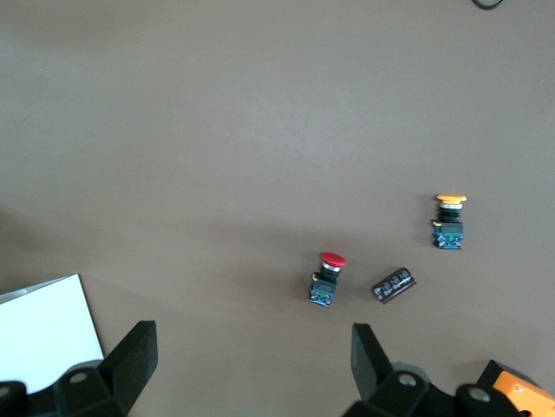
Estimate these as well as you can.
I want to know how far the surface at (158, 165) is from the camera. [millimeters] 541 mm
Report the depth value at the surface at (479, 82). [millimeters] 488 mm
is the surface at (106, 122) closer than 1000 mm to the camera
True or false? true
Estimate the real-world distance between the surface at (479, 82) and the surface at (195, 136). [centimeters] 43.5 cm
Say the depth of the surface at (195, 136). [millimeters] 531 mm
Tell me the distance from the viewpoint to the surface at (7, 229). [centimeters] 57.5 cm
